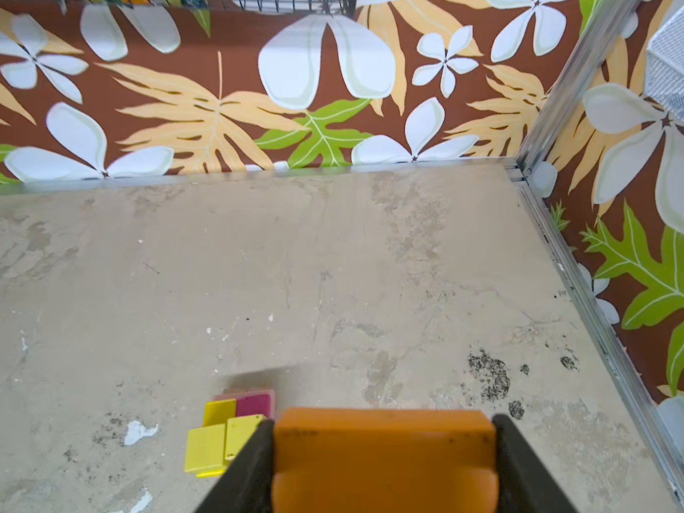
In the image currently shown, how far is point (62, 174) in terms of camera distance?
0.558 m

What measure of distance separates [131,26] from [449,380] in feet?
1.737

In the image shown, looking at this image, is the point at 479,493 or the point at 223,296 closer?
the point at 479,493

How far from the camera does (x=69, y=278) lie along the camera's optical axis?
0.456m

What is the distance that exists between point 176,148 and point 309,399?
0.404m

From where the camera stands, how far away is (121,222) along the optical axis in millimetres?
501

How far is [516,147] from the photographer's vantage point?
601mm

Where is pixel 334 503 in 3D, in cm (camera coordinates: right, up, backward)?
(-0.1, -5.0, -7.4)

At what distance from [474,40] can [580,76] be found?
0.181 metres

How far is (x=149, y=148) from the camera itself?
0.535m

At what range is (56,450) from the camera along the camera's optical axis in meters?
0.361

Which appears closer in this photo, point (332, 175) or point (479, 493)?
point (479, 493)

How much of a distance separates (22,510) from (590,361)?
24.03 inches

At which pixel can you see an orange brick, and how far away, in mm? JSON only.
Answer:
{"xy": [383, 473], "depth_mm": 74}

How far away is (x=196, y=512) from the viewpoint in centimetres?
6.8

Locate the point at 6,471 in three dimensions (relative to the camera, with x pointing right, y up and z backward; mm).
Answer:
(-311, -188, -353)

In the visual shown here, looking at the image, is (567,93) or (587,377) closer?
(587,377)

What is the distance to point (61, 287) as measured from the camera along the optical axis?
0.450 metres
